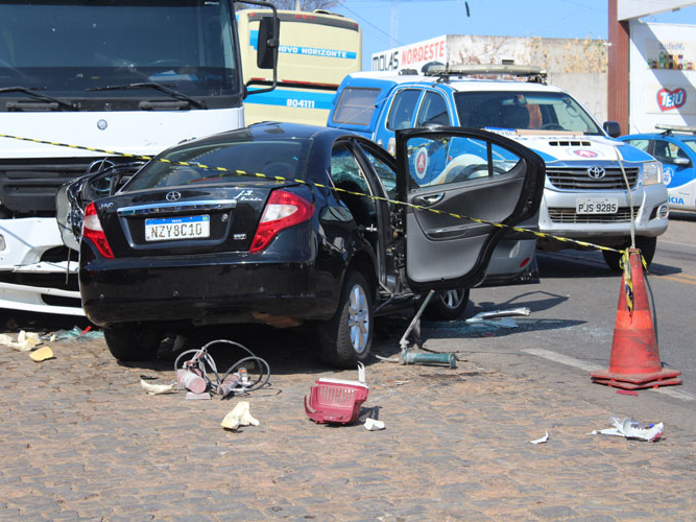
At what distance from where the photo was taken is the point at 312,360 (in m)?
7.47

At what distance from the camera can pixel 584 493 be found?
14.8ft

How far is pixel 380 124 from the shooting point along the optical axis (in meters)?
14.4

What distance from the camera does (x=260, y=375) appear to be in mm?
6894

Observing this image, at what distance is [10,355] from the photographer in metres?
7.82

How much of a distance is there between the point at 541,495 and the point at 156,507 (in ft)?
5.61

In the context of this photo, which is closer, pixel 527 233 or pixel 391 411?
pixel 391 411

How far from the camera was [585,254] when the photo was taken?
48.4 feet

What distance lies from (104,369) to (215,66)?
3.16 m

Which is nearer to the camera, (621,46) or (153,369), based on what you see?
(153,369)

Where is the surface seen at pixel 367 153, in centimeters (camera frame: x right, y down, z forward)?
(16, -88, 817)

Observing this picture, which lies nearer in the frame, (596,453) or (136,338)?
(596,453)

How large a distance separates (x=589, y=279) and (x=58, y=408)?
772 centimetres

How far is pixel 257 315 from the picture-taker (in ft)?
21.6

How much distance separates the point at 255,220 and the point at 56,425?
1.80 metres

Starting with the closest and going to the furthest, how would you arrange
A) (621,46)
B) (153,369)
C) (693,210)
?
(153,369)
(693,210)
(621,46)

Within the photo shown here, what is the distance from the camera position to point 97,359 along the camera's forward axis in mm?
7657

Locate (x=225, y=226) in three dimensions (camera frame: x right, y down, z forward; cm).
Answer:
(-80, -23, 652)

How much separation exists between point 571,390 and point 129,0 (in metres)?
5.27

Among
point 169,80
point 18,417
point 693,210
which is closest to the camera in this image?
point 18,417

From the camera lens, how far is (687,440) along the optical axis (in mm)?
5374

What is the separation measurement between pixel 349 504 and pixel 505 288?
7.40 m

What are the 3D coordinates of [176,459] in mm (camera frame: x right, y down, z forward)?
(-863, 1002, 5003)
